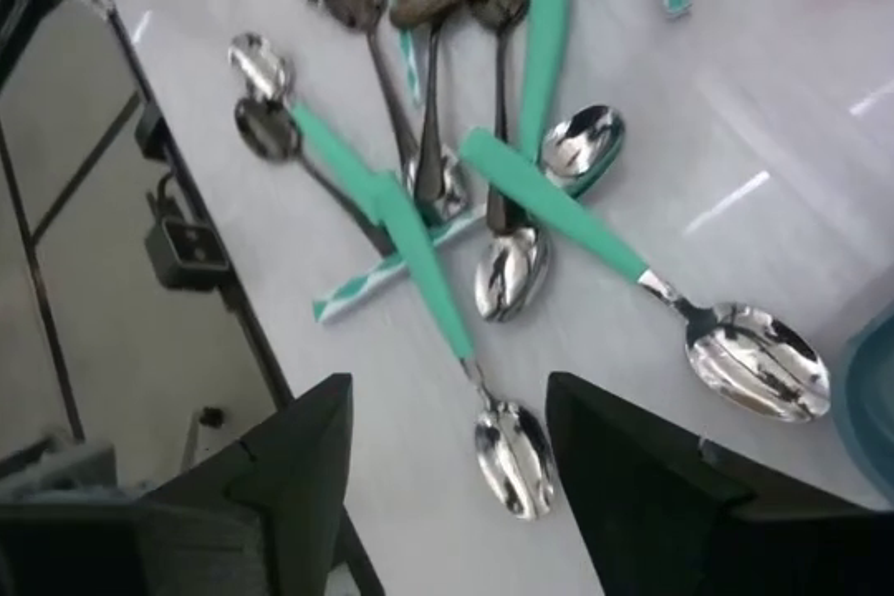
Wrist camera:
### sideways move needed to align with the utensil at (755, 363)? Answer in a sentence.
The arm's lateral step to align the jaws with the utensil at (755, 363) is 0.136 metres to the right.

### distance from camera to the utensil at (755, 363)? Answer in a sentence.
The image puts the utensil at (755, 363) at a depth of 0.216 metres.

